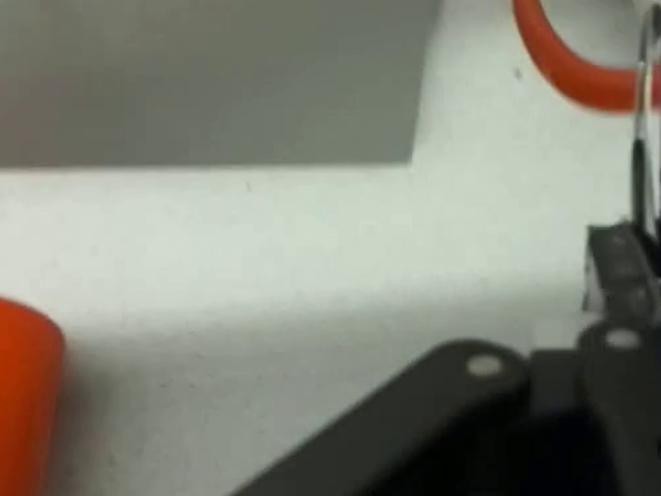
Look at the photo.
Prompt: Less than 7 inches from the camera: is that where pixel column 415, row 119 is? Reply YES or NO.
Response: NO

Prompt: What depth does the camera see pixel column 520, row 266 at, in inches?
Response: 18.3 inches

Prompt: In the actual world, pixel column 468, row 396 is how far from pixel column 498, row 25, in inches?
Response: 10.0 inches

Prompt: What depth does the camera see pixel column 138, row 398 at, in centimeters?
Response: 52.6 centimeters

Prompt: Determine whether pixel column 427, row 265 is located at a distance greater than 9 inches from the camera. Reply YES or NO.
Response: YES

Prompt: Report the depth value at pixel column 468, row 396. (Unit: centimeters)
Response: 11.4 centimeters

